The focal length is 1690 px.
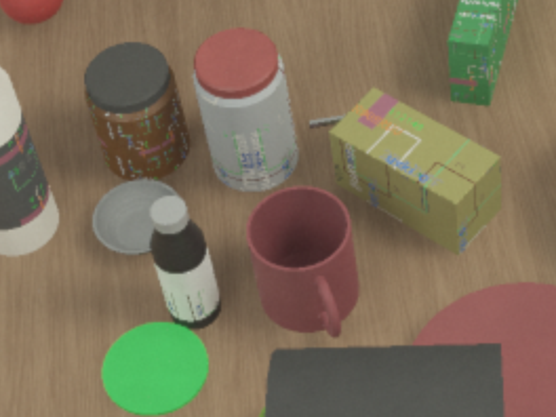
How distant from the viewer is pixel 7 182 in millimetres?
1483

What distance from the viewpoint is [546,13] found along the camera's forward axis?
166.8 cm

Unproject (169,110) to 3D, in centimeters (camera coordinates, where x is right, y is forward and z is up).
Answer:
(-9.9, 153.9, 8.9)

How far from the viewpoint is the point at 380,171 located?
1496mm

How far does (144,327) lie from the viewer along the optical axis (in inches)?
58.84

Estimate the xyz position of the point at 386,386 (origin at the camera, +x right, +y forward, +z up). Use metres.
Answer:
(0.053, 0.832, -0.088)

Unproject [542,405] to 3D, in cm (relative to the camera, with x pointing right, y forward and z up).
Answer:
(21.8, 140.2, -16.3)

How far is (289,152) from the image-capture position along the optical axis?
5.105 feet

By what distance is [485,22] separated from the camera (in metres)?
1.55

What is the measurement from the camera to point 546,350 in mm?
1433

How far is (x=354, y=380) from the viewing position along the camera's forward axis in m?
0.84

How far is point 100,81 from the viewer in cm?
152.8
